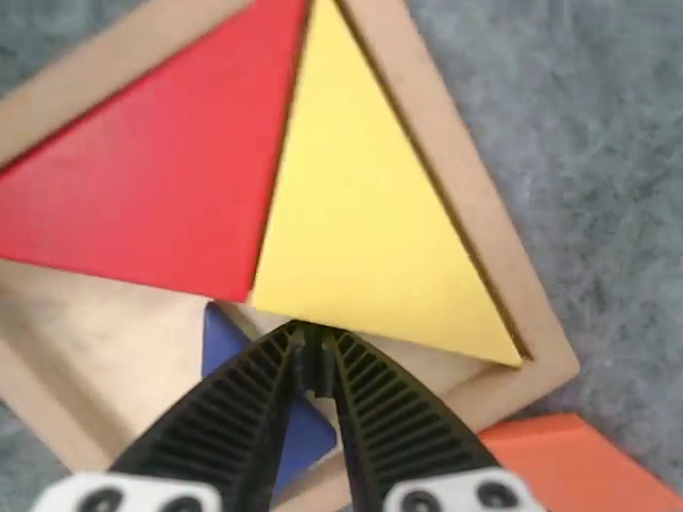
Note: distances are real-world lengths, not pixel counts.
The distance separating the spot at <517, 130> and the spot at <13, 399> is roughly 13 centimetres.
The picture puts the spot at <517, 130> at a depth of 12 centimetres.
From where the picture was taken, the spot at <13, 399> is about 11 centimetres away.
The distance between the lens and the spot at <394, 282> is 11 centimetres.
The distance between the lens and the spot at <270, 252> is 11 centimetres.
